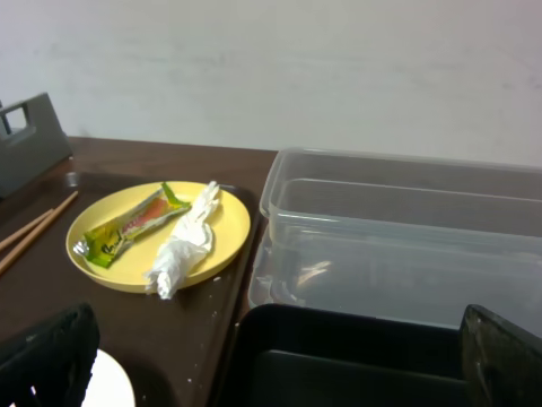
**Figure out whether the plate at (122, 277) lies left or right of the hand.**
left

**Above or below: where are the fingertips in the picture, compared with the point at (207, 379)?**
above

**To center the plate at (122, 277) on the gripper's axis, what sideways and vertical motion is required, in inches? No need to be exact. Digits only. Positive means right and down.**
(-6, 5)

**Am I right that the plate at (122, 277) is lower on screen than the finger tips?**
no

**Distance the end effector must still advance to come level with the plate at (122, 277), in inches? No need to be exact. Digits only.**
8

